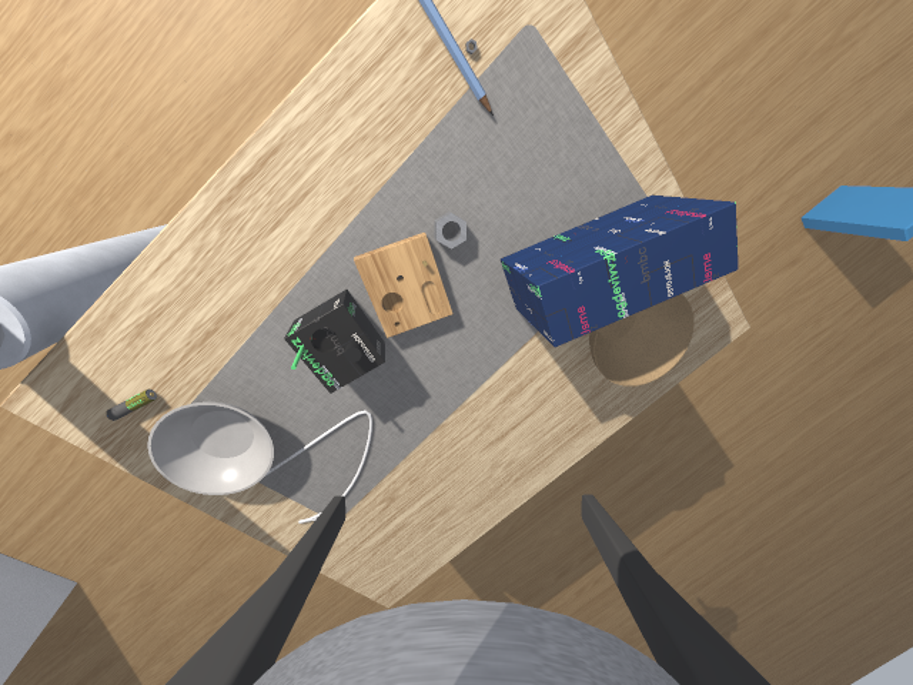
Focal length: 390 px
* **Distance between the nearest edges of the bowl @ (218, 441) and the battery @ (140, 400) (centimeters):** 2.6
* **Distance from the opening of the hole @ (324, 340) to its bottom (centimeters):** 0.8
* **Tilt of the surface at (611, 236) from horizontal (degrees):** 90
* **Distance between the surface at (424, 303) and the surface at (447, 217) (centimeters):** 9.5
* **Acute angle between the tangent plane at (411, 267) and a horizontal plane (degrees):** 0
